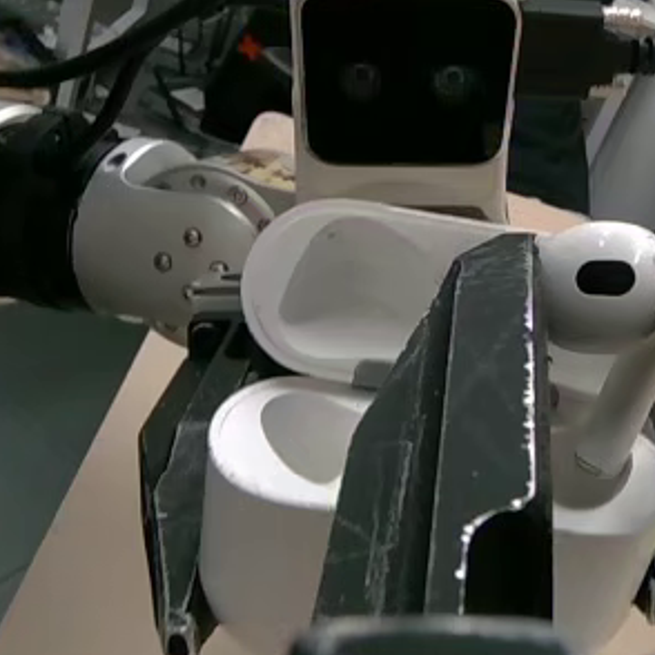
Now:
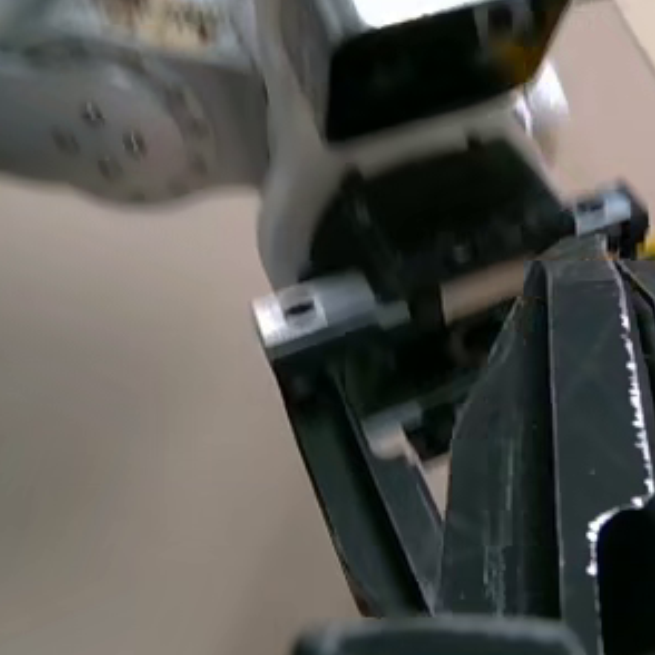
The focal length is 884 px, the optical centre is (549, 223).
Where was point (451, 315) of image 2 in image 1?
hidden
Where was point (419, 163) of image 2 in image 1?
hidden
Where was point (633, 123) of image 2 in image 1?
out of view
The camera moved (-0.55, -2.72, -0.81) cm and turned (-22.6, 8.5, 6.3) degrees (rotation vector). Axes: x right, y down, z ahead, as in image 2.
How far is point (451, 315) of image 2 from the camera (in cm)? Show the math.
In image 1: hidden, so can't triangulate
Estimated depth ~ 16.3 cm
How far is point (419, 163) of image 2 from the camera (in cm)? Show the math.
In image 1: hidden, so can't triangulate
Estimated depth ~ 17.8 cm
